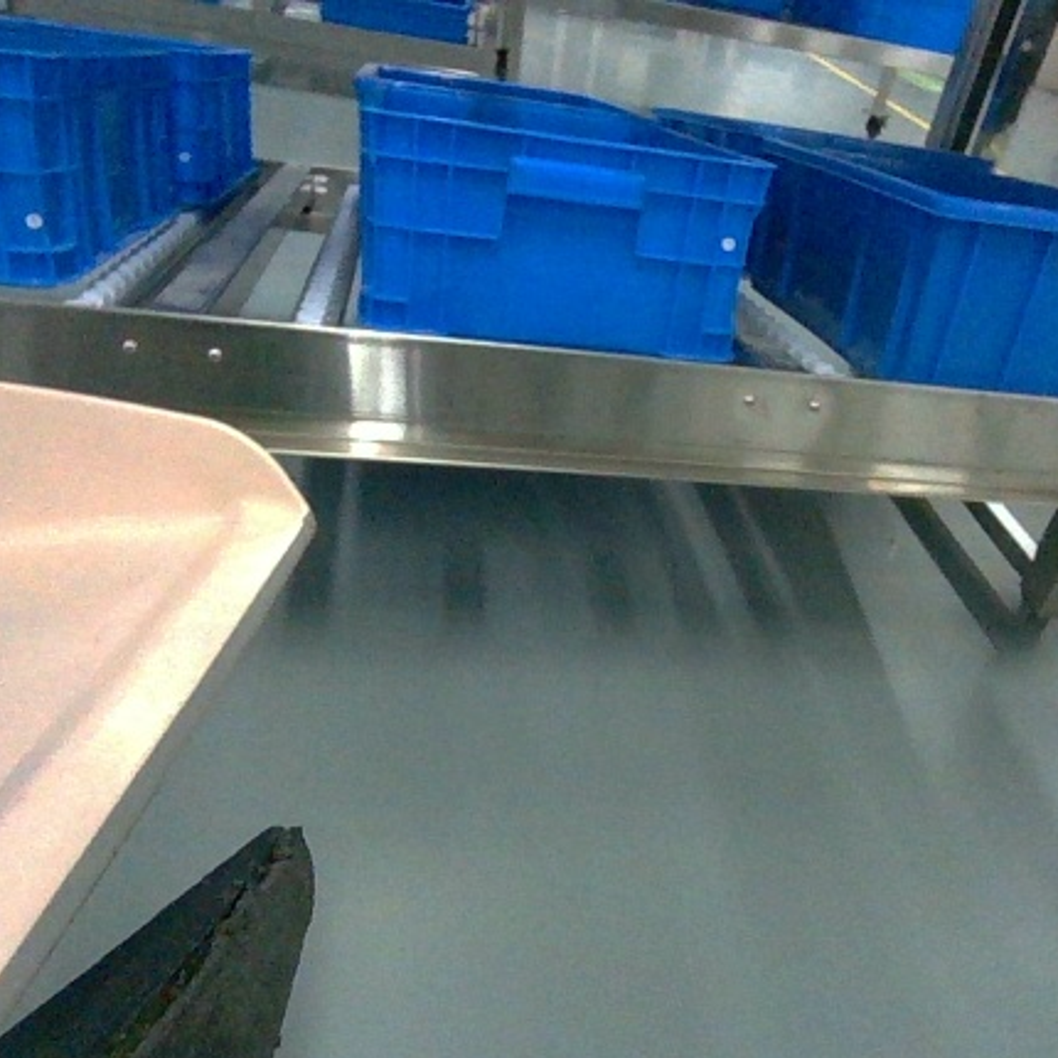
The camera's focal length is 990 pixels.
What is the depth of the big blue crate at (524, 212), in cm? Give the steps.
Actual size ≈ 31.4 cm
Edges: (362, 195), (746, 236)
Apparent size = √((746 − 362)² + (236 − 195)²) = 386 px
Depth = focal length × actual size / apparent size = 990 × 31.4 / 386 = 80.5 cm
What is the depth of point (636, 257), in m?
0.833
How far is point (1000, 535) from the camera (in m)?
1.397
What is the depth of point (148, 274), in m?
0.956
